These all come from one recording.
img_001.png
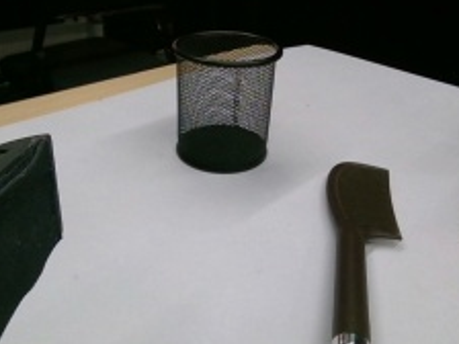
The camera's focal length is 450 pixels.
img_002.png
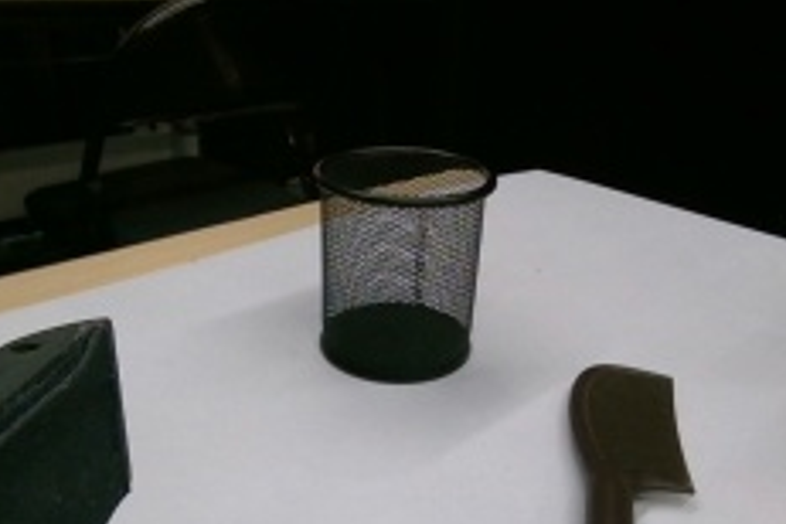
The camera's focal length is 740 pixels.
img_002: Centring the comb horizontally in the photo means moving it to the left.
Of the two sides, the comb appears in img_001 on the right.
